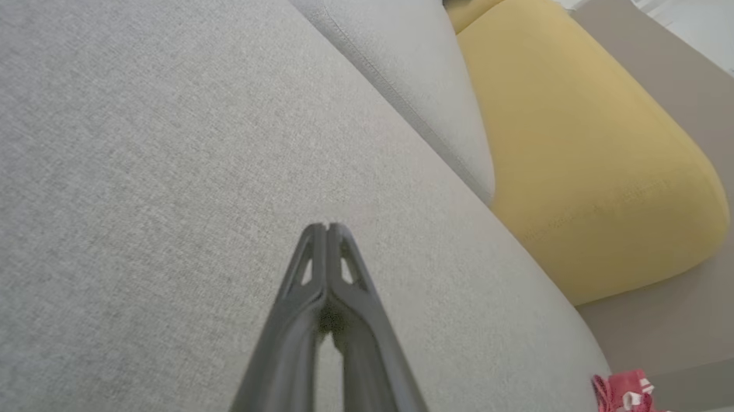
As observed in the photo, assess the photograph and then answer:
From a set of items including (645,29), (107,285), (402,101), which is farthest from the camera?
(645,29)

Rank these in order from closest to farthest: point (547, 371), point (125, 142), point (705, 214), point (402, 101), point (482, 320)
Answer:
point (125, 142), point (482, 320), point (547, 371), point (402, 101), point (705, 214)

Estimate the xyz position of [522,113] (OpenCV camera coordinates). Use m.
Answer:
(0.393, -0.237, 1.009)

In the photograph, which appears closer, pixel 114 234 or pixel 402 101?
pixel 114 234

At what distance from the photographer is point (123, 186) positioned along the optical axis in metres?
0.15

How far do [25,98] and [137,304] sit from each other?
97 millimetres

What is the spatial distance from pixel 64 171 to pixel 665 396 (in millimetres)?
1101

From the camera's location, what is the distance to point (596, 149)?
800 mm

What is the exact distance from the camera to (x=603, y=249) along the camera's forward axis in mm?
787

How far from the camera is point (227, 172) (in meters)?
0.20

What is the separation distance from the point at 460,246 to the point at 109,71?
1.063 ft

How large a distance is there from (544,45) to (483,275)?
1.00m

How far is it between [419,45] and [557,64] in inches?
19.43

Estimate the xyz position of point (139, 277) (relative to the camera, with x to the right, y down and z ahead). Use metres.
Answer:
(-0.093, 0.029, 0.145)

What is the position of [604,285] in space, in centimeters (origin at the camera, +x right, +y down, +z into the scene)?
(50.8, 17.0, 86.3)

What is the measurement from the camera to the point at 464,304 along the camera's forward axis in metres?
0.34

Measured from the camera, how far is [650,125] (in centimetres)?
77.9

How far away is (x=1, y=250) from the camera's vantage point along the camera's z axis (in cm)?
11.4

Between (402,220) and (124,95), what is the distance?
0.22m

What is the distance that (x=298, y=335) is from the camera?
2.68 inches

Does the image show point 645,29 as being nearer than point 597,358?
No

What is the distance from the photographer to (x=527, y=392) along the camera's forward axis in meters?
0.36
